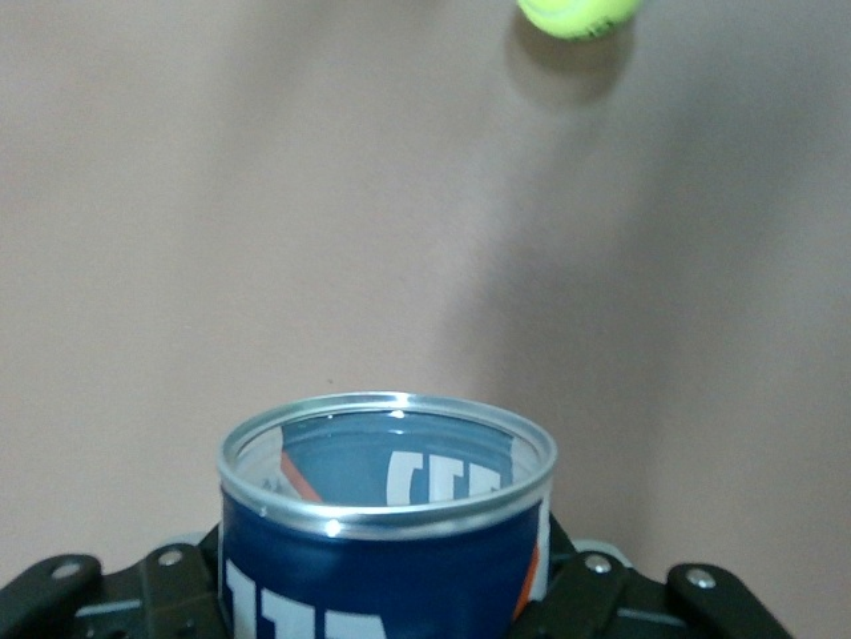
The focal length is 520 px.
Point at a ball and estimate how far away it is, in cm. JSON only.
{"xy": [565, 27], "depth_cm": 24.9}
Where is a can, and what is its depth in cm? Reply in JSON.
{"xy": [386, 515], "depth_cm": 8.3}
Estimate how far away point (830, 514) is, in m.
0.238
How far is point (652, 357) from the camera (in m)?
0.257
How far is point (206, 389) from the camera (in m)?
0.292
